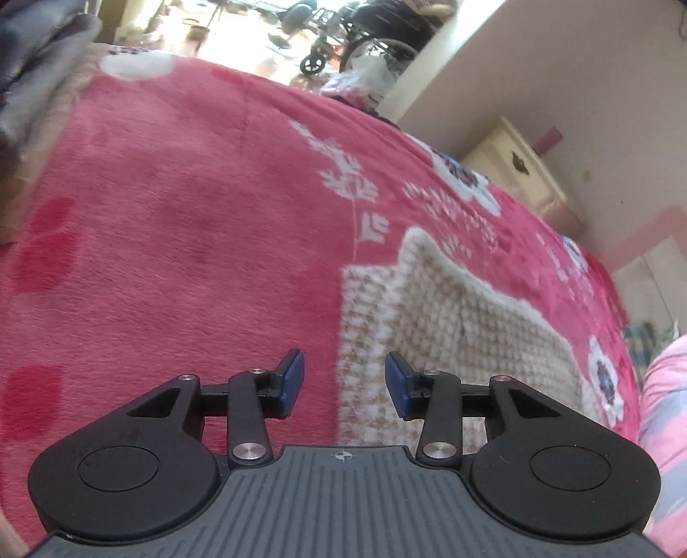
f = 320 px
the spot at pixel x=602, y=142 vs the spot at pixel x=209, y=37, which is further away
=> That's the spot at pixel x=209, y=37.
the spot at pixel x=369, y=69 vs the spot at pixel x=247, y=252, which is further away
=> That's the spot at pixel x=369, y=69.
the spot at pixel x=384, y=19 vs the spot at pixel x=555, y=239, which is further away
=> That's the spot at pixel x=384, y=19.
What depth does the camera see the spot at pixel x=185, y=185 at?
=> That's 9.1 inches.
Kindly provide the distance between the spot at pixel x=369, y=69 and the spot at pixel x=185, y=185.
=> They're about 61.6 inches apart.
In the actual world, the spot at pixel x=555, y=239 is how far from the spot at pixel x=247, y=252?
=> They're about 33.3 inches apart.
